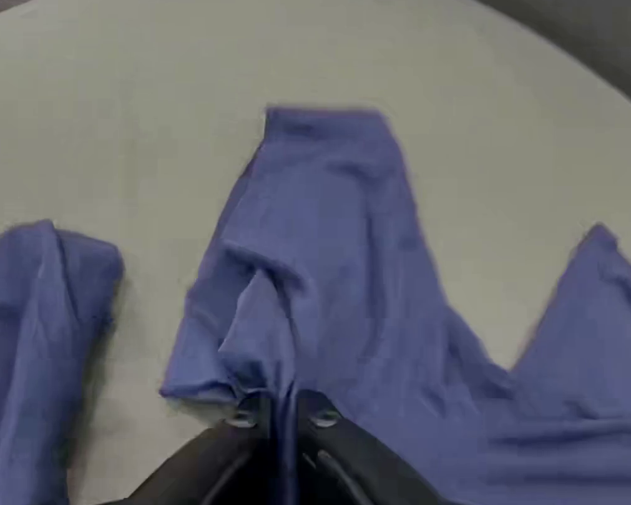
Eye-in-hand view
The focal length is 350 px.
1. Estimate the true distance between the spot at (422, 58) and the spot at (67, 205).
16.4in.
2. Which is farther away in this picture, the spot at (422, 58) or the spot at (189, 248)?
The spot at (422, 58).
3. So how far away from us is the spot at (532, 245) in this picture?
8.7in.
4. Work out how far the spot at (90, 89) is from the spot at (505, 59).
22.5in.
5. How far is the spot at (67, 205) from me, looking through this camera?
7.4in.
6. Along the viewing direction, how far away is the spot at (505, 59)?
18.1in.
7. How far apart, point to point, are the spot at (56, 178) and the spot at (532, 245)?
13.2in.
8. The spot at (56, 178) and the spot at (90, 89): how much farther off is the second one?
2.9in.
